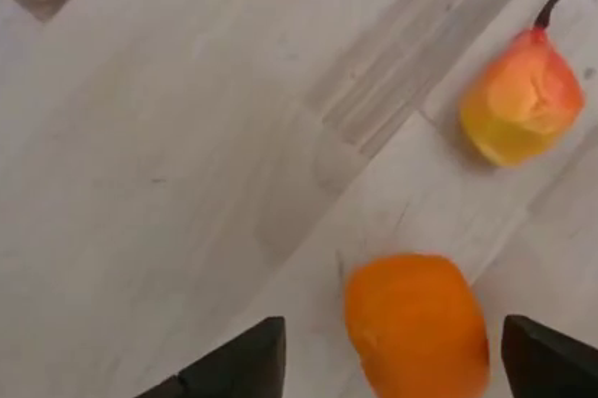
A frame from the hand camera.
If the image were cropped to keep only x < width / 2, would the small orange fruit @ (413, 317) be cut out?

yes

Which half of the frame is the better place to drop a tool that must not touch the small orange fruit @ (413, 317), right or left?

left

